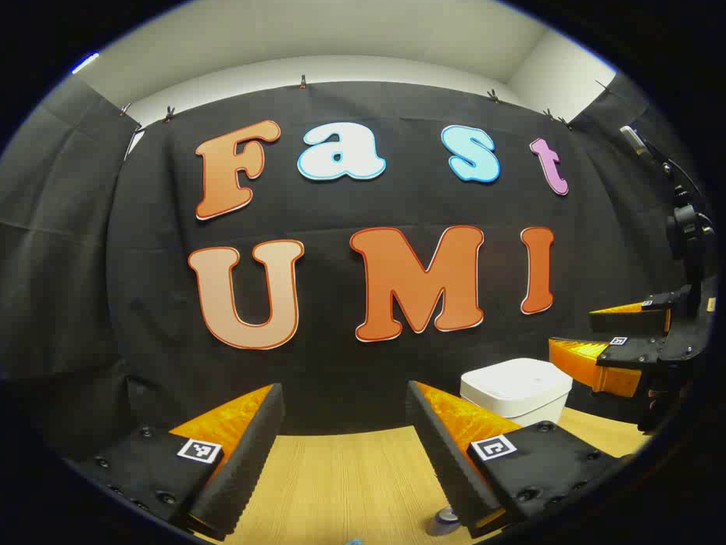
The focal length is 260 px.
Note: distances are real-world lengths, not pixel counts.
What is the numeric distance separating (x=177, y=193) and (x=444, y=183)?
72.8 cm

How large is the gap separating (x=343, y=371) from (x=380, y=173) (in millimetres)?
545

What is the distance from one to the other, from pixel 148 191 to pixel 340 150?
58.7cm

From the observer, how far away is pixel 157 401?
0.420 metres

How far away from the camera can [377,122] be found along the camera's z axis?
23.05 inches

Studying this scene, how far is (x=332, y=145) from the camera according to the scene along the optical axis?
565mm

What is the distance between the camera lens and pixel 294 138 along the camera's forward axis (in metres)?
0.558

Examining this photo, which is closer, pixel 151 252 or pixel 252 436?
pixel 252 436

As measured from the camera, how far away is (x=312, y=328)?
53.0 cm

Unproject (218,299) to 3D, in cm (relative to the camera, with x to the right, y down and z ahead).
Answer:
(-33.7, 7.2, 51.2)

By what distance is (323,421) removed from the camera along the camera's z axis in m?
0.528

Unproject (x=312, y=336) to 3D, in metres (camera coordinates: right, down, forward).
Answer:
(-0.109, 0.162, 0.529)

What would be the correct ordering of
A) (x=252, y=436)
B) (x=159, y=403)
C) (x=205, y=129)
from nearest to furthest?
(x=252, y=436)
(x=159, y=403)
(x=205, y=129)

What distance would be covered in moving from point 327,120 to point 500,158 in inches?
21.01

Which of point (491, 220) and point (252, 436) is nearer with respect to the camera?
point (252, 436)

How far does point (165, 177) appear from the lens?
20.62 inches

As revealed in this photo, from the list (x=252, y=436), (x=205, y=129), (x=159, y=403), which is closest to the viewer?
(x=252, y=436)

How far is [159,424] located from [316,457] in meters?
0.475

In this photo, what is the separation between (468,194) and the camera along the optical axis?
589mm

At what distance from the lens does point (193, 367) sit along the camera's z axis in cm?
48.4

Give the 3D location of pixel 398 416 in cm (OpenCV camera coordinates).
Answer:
(10.3, 42.5, 55.1)

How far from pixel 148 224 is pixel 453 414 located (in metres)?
0.786
